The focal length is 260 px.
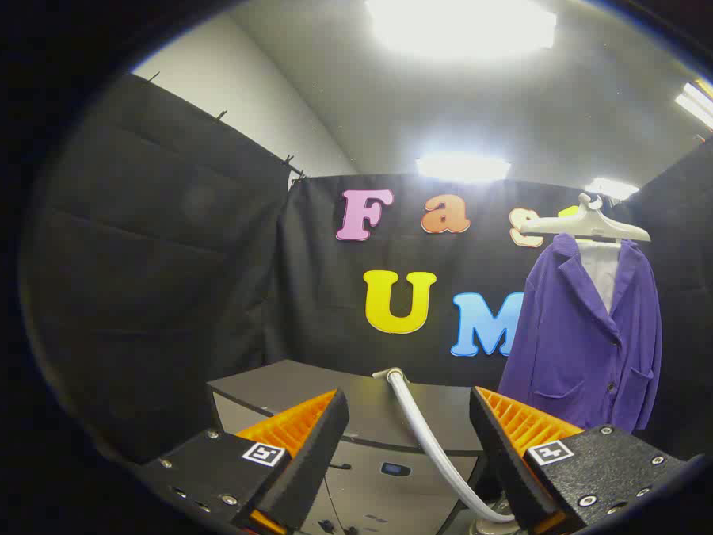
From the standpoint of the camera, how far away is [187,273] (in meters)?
0.850

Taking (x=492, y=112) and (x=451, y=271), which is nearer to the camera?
(x=451, y=271)

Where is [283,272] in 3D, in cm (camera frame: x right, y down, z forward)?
(-36.1, 2.3, 123.9)

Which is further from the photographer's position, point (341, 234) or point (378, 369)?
point (341, 234)

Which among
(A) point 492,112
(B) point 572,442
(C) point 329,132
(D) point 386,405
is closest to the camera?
(B) point 572,442

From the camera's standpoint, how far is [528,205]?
1.114 m

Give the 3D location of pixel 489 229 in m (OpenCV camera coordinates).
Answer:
(0.633, -0.221, 1.122)

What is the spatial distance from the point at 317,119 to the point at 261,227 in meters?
1.925

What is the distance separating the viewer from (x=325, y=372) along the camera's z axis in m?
0.630

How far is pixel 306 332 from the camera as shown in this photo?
1151mm

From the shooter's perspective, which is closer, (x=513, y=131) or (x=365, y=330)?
(x=365, y=330)

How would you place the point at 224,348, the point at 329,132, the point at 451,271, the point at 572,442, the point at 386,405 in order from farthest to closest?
the point at 329,132
the point at 451,271
the point at 224,348
the point at 386,405
the point at 572,442

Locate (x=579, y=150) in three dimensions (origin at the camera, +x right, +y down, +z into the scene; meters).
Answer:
(2.458, -1.669, 1.879)

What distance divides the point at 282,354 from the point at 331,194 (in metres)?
0.976

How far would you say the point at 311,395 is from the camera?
1.531 feet

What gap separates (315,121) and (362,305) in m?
2.315

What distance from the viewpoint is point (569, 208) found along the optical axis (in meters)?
1.056

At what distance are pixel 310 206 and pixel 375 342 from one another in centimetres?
85.7

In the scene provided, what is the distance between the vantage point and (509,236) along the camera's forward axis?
1074 mm

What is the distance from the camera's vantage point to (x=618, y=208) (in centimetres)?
92.5

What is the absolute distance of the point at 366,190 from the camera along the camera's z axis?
53.52 inches

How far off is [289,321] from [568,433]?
1.208 metres

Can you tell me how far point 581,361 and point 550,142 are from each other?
9.849ft
